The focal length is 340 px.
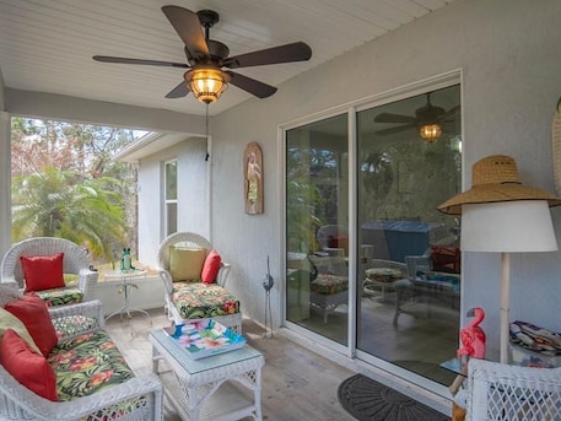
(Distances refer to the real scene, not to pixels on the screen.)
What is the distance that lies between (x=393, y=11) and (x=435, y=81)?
0.57 meters

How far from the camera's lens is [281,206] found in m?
3.81

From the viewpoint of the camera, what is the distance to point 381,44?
275cm

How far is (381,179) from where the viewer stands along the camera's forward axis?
113 inches

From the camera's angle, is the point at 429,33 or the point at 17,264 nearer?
the point at 429,33

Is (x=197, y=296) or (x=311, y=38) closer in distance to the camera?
(x=311, y=38)

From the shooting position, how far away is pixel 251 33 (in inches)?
105

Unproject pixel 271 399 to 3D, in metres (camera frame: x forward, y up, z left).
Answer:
(2.52, -1.38, 0.07)

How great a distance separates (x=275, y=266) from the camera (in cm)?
387

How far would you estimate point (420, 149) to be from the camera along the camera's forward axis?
2558mm

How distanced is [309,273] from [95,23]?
289 cm

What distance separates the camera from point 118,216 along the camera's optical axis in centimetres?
577

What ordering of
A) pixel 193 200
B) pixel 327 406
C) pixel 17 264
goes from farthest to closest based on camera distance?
pixel 193 200 > pixel 17 264 > pixel 327 406

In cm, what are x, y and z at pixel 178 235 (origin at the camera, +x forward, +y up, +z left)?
(418, -30, 126)

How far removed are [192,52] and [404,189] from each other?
1800 mm

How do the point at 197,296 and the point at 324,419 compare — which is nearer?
the point at 324,419

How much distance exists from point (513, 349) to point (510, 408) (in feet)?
1.47

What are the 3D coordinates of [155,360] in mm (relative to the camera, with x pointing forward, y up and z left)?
(2615, -1151, 967)

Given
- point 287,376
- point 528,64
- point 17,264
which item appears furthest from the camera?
point 17,264

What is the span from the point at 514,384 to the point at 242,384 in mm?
1566

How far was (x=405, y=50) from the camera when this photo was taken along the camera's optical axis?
2583 millimetres

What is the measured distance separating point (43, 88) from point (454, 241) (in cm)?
438

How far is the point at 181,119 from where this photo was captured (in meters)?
4.79
